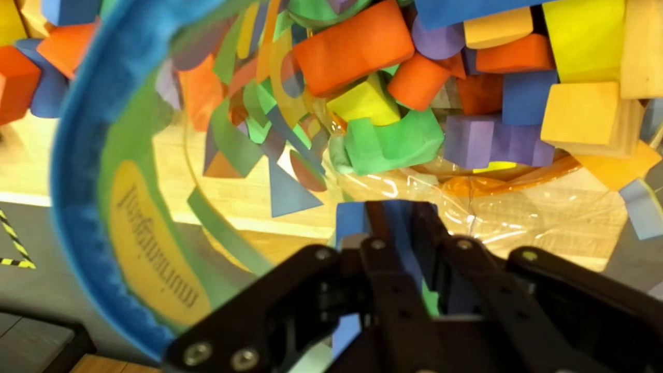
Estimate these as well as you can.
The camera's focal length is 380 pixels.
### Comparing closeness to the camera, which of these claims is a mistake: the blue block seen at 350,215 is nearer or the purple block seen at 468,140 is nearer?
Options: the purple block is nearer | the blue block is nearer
the purple block is nearer

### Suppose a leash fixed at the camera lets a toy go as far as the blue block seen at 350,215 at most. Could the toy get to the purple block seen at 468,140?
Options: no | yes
no

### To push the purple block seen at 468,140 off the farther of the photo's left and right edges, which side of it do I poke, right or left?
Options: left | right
right

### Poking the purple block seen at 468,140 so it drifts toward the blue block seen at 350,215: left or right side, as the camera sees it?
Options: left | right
right

